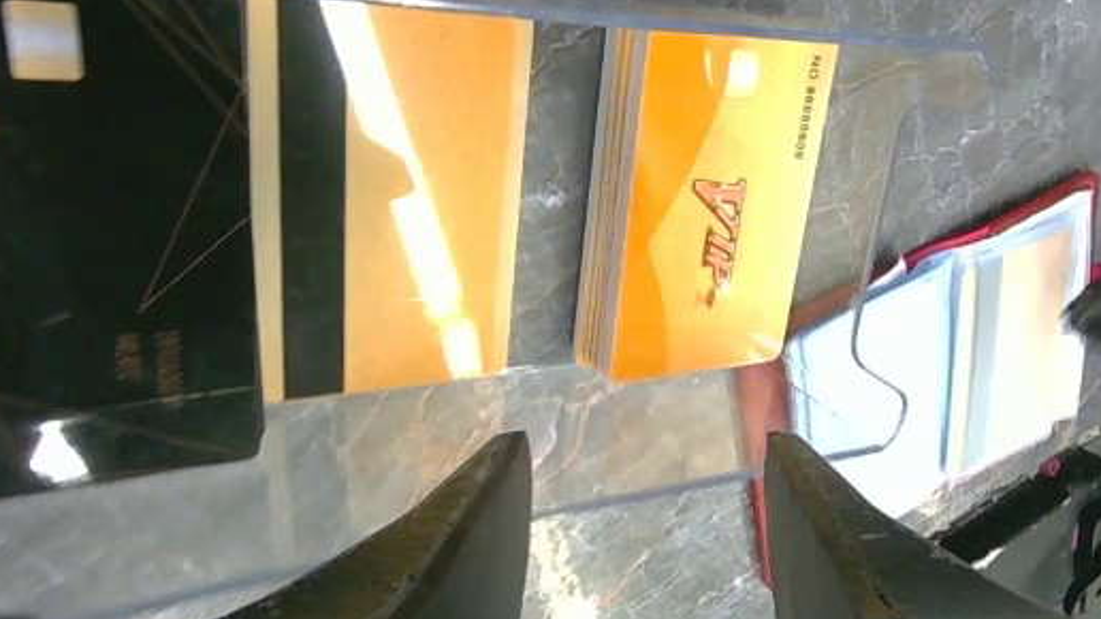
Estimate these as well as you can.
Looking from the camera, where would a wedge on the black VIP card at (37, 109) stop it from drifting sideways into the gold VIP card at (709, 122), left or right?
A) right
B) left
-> A
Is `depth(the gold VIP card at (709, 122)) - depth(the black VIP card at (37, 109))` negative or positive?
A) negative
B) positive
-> B
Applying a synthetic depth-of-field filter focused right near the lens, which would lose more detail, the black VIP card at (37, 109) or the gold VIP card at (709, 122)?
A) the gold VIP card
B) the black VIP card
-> A
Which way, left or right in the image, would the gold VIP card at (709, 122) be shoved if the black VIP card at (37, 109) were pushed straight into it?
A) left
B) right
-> B
